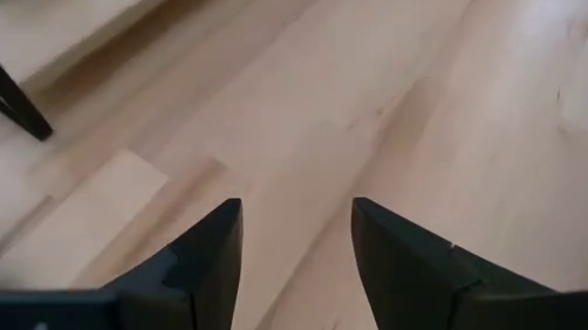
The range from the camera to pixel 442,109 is 10.7 inches.
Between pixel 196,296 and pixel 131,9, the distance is 10.0 inches.
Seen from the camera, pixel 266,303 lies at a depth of 7.7 inches.
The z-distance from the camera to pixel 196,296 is 2.4 inches.
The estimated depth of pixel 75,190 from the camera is 8.9 inches.
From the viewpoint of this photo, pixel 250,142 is 9.8 inches away.
